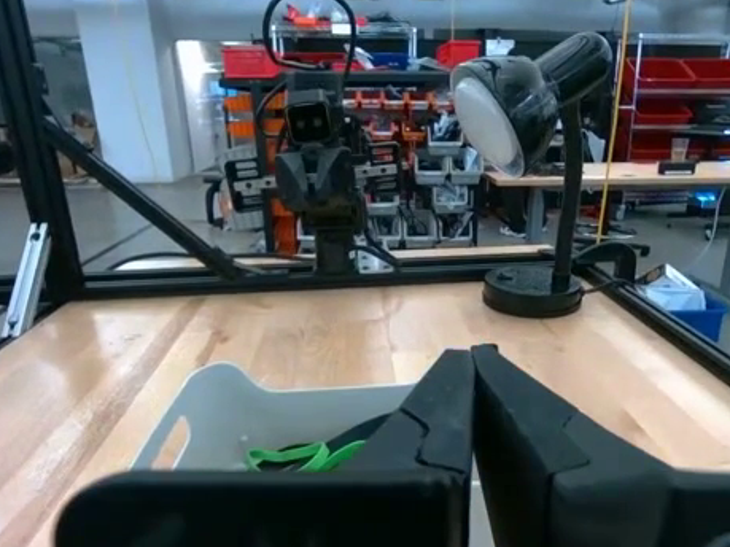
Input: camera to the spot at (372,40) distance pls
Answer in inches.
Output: 139.3
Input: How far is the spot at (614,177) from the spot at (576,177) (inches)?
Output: 75.2
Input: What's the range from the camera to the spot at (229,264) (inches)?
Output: 28.9
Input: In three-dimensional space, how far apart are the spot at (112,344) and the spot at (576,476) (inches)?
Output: 24.4
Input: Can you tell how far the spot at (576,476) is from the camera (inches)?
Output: 2.1
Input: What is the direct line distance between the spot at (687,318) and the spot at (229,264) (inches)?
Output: 79.3
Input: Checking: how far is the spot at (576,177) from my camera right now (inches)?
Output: 23.4
